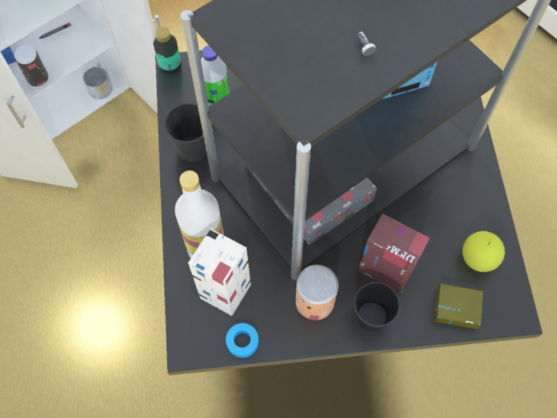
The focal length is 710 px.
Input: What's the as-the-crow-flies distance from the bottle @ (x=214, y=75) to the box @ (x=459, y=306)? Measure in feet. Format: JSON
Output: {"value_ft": 2.2}
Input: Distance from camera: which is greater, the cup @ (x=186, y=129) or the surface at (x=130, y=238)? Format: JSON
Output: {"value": "surface at (x=130, y=238)"}
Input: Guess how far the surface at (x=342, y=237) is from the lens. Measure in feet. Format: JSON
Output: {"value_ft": 4.6}
